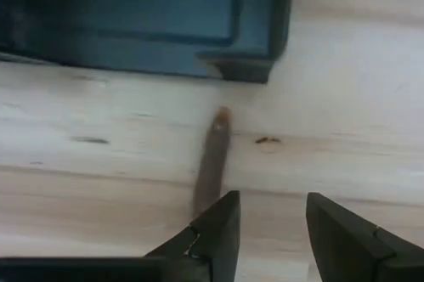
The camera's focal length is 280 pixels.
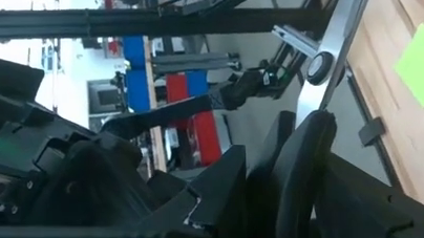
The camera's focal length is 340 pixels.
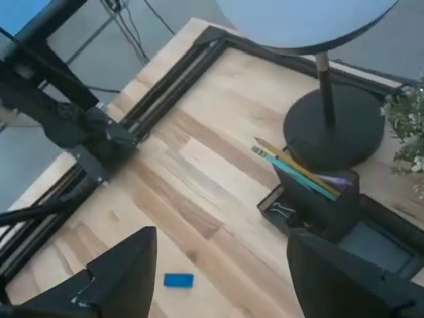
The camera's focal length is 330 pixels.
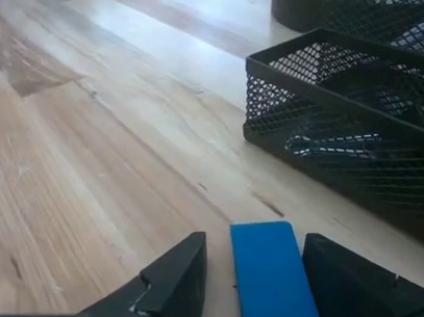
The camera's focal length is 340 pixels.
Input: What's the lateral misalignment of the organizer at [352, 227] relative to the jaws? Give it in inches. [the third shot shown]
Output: 8.5 to the right
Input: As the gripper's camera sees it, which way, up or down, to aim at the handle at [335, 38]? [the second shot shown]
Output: up
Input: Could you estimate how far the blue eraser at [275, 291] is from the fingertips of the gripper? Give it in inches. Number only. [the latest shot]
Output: 0.8
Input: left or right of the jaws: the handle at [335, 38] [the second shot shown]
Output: right
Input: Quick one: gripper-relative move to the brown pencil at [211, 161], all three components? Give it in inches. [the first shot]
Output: 1.1 to the left, then 0.3 up, then 0.8 forward
